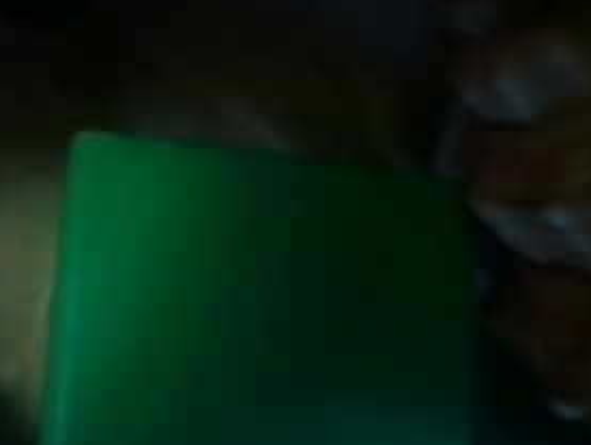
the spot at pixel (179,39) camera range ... 64 millimetres
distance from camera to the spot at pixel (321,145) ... 66 millimetres
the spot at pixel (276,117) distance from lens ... 66 millimetres
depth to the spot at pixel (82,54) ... 63 millimetres
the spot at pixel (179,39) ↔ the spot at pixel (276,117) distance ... 11 millimetres
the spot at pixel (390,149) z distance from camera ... 67 millimetres
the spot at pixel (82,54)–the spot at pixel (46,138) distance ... 8 millimetres
